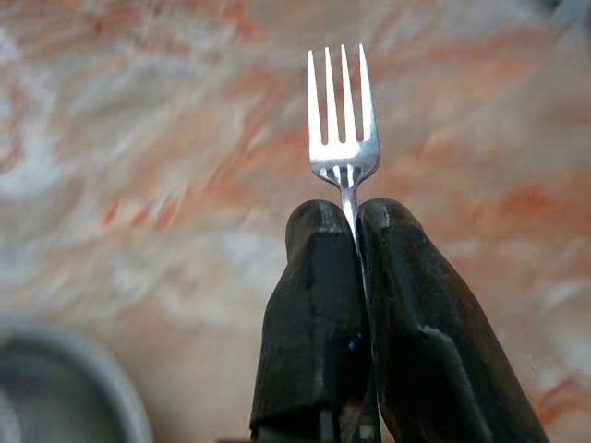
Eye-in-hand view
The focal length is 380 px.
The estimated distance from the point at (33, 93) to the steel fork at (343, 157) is 16 inches.
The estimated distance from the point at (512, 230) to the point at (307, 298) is 8 inches.
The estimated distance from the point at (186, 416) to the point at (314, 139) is 5 inches.
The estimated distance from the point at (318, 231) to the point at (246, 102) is 11 inches.
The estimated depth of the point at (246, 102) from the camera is 13 inches.
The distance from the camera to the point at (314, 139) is 5 inches.
